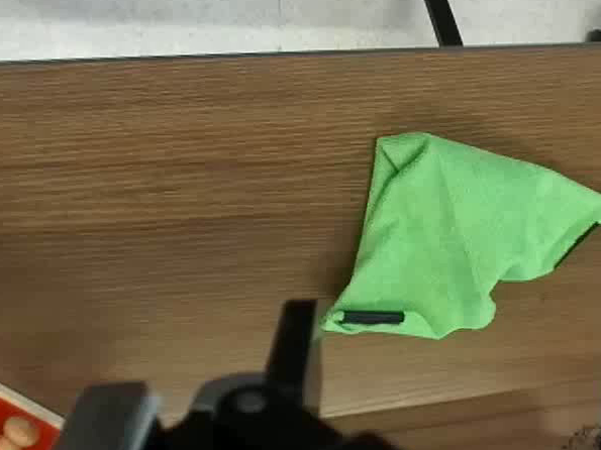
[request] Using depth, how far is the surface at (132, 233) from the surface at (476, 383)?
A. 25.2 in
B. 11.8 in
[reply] B
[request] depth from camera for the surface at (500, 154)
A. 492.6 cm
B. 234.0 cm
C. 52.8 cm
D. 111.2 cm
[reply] C
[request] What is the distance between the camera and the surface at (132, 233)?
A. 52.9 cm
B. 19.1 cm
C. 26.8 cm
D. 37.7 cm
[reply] A
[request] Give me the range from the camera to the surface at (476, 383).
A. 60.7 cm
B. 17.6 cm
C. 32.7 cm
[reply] A
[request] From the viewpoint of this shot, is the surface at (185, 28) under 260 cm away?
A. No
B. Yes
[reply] B
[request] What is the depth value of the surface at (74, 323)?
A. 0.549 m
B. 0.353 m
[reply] A
